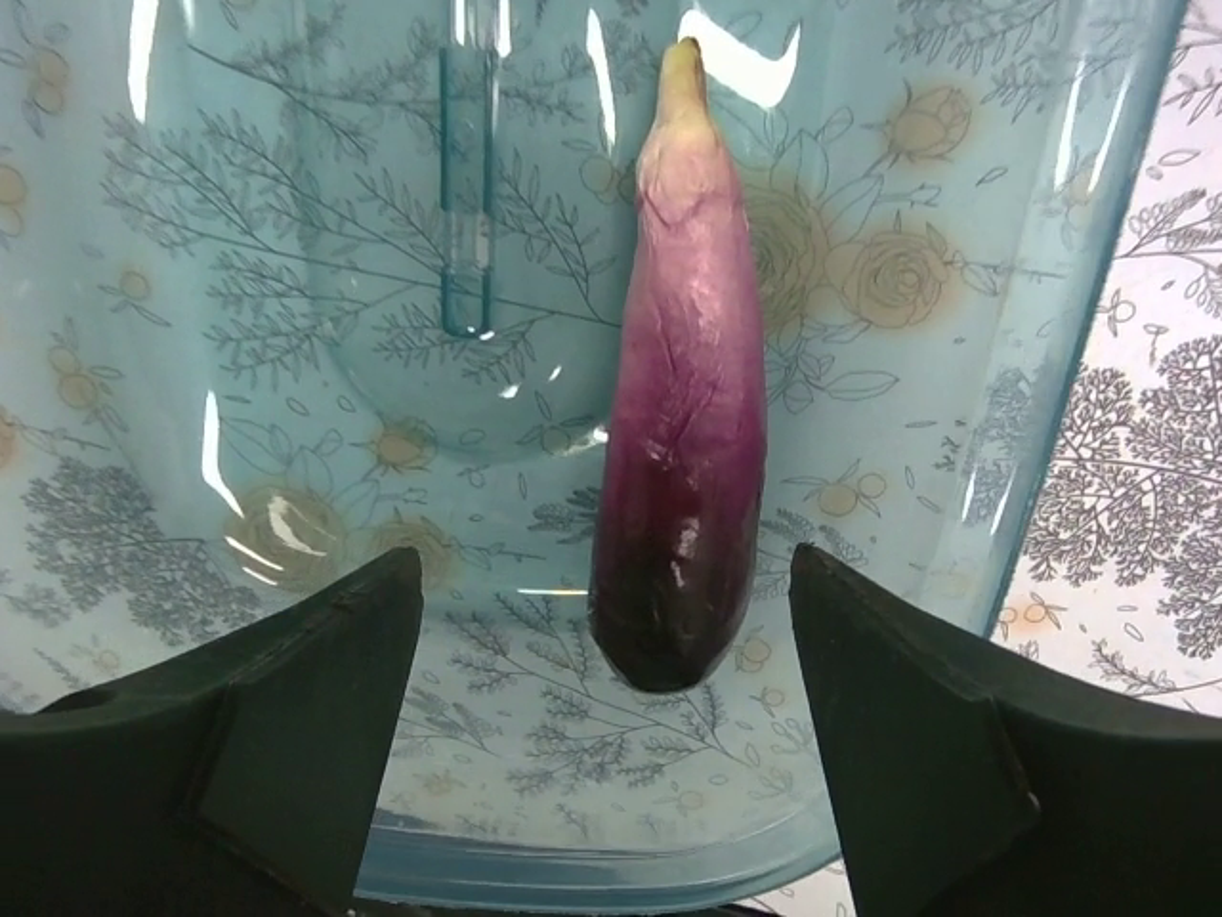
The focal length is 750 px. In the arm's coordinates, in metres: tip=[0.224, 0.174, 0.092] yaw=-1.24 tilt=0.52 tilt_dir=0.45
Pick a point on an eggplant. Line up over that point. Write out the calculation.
Eggplant: at (686, 423)
Spot straight below the gripper: (618, 485)
Gap right in the image ≈ 0.016 m
Gap up in the image ≈ 0.017 m
Image right, in the arm's axes = (cos(yaw), sin(yaw)) = (cos(-1.24), sin(-1.24)) = (0.325, -0.946)
Image up, in the arm's axes = (-sin(yaw), cos(yaw)) = (0.946, 0.325)
Move = gap right · image right + gap up · image up = 0.016 · (0.325, -0.946) + 0.017 · (0.946, 0.325) = (0.021, -0.010) m
Goal = tip + move = (0.224, 0.174) + (0.021, -0.010) = (0.245, 0.164) m
Length of the move = √(0.021² + (-0.010)²) = 0.023 m
Lined up before moving (within 0.02 m)? 0.023 ≥ 0.02, so no
